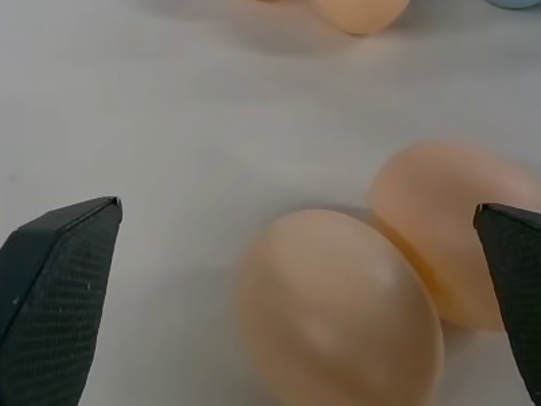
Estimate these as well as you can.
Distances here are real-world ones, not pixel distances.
dist the point at (x=269, y=81) to the point at (x=250, y=41): 2.3 centimeters
the point at (x=250, y=41) or the point at (x=495, y=179) nearer camera: The point at (x=495, y=179)
the point at (x=299, y=39) depth from viewpoint: 19.3 centimeters
less depth (the point at (x=350, y=235) vs the point at (x=101, y=269)): The point at (x=101, y=269)
range the point at (x=159, y=12) to the point at (x=350, y=235): 13.1 centimeters
